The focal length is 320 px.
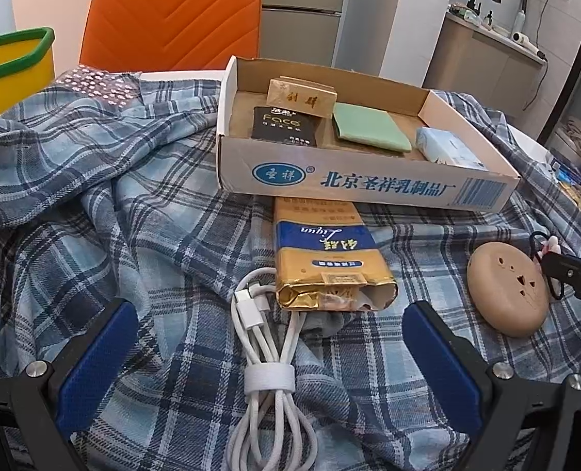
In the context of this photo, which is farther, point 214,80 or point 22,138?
point 214,80

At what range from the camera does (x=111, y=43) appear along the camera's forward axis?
46.4cm

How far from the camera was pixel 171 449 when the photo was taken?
11.4 cm

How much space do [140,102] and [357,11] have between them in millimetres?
1358

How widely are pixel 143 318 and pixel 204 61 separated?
0.521 m

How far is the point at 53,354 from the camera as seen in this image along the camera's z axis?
0.376 feet

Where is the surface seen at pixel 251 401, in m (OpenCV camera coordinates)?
(-0.016, 0.073, 0.125)

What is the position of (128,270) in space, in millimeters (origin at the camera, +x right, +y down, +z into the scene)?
(-84, 20, 149)

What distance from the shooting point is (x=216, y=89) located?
0.315 m

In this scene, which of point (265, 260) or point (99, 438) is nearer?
point (99, 438)

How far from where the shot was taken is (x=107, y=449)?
9.9 centimetres

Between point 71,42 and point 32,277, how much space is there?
1591 mm

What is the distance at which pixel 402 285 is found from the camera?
196mm

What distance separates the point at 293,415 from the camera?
12.1cm

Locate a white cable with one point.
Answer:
(269, 376)

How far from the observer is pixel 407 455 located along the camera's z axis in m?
0.115

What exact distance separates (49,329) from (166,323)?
0.236 ft

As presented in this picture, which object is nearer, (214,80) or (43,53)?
(43,53)
